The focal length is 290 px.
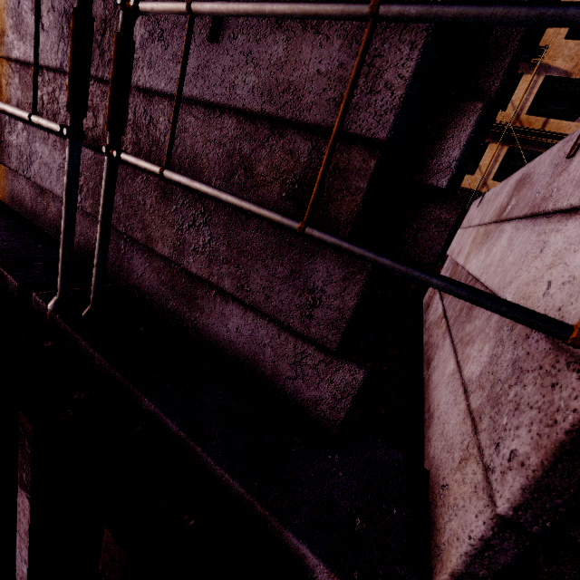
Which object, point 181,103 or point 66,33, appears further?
point 66,33

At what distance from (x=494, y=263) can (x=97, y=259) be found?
206 cm

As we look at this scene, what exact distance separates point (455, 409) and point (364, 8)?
137cm

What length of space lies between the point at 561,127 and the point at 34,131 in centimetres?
2513

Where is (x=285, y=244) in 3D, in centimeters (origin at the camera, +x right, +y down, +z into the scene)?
(-2, -18, 116)

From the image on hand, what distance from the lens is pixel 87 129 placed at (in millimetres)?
1777

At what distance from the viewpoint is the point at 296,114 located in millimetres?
1074

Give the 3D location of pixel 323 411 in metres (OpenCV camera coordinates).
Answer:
(0.14, 0.50, 1.19)

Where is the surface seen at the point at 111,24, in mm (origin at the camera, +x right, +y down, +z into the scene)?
(-940, -1397, 1523)

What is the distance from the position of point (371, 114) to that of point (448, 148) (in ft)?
2.08

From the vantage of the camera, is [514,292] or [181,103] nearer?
[514,292]

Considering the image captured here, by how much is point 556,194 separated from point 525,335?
637 mm

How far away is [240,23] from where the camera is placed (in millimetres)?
1142

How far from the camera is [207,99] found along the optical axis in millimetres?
1270

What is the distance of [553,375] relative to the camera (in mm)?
696

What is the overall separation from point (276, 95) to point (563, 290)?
45.2 inches

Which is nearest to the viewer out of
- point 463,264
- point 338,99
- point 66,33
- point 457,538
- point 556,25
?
point 556,25

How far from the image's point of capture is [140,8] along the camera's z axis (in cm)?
101

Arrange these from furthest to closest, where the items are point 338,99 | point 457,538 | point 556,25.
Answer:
point 338,99, point 457,538, point 556,25

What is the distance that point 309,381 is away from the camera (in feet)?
3.94

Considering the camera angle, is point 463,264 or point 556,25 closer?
point 556,25

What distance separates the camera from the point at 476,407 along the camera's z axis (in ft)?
3.37

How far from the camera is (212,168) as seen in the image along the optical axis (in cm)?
133
